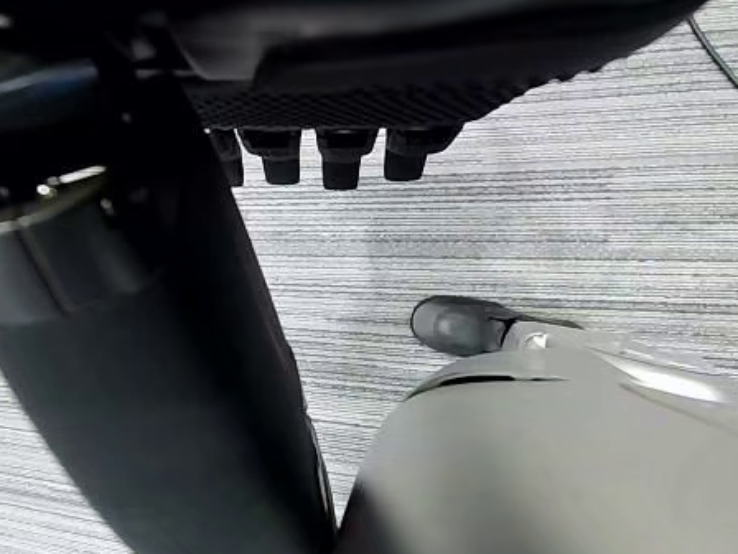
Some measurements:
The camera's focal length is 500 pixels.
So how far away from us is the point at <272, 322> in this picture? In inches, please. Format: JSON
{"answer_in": 3.0}
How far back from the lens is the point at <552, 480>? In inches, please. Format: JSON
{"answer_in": 3.8}
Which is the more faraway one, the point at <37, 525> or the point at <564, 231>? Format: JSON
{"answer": "point at <37, 525>"}
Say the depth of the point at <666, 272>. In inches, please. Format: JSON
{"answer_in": 23.6}
